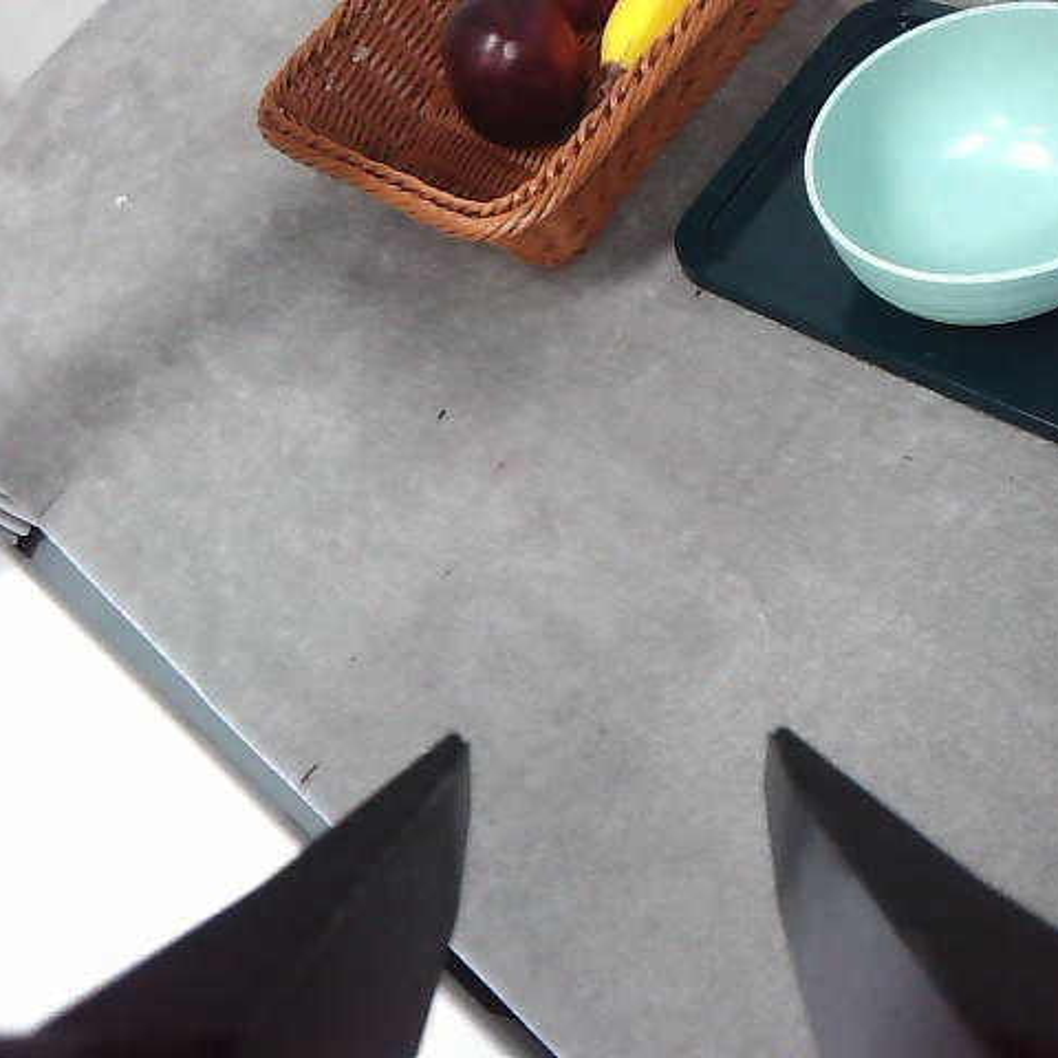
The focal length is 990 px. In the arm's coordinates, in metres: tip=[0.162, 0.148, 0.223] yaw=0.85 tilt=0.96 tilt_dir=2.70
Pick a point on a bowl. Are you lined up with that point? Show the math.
Bowl: at (999, 157)
Spot straight below the gripper: (866, 965)
Offset right in the image ≈ 0.087 m
Offset up in the image ≈ 0.278 m
Image right, in the arm's axes = (cos(yaw), sin(yaw)) = (cos(0.85), sin(0.85)) = (0.660, 0.751)
Image up, in the arm's axes = (-sin(yaw), cos(yaw)) = (-0.751, 0.660)
Move = offset right × image right + offset up × image up = 0.087 × (0.660, 0.751) + 0.278 × (-0.751, 0.660) = (-0.151, 0.249) m
Goal = tip + move = (0.162, 0.148) + (-0.151, 0.249) = (0.011, 0.397) m
Length of the move = √((-0.151)² + 0.249²) = 0.291 m
Lined up (within 0.02 m)? 0.291 ≥ 0.02, so no
